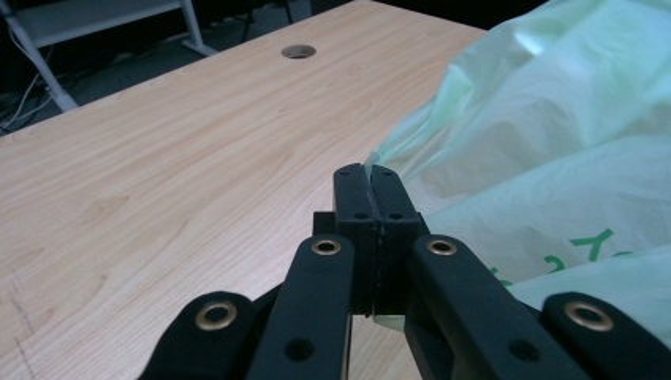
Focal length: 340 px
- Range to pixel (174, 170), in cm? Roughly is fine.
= 31
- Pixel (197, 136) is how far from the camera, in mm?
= 346
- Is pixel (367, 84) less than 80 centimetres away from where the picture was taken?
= yes
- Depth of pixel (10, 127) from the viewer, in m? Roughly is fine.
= 1.46
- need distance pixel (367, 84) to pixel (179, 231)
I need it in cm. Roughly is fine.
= 27
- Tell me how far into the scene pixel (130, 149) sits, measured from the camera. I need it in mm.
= 333
